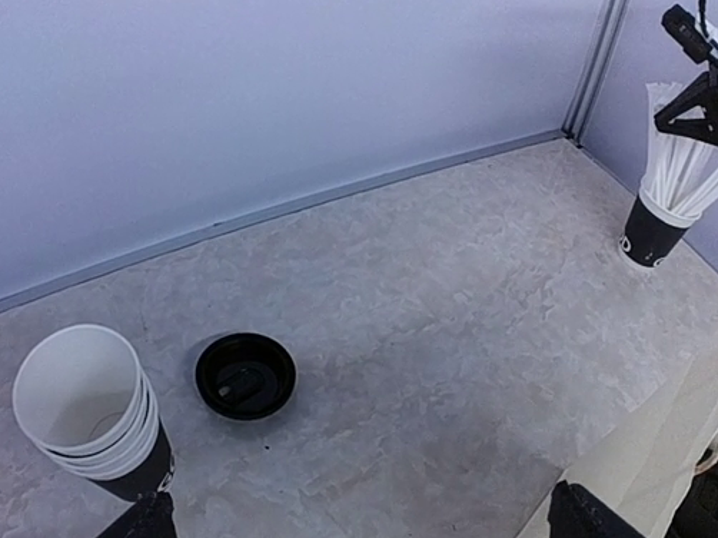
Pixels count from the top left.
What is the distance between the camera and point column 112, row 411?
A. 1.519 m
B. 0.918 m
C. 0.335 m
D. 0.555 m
C.
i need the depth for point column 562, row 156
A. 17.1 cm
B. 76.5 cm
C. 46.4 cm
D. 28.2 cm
B.
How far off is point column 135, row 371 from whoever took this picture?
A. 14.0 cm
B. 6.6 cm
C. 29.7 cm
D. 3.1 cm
C.
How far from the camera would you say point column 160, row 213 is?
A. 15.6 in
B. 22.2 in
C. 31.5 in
B.
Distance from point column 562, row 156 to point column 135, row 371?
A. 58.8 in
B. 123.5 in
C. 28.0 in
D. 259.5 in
C.
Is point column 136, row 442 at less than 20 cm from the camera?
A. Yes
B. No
B.
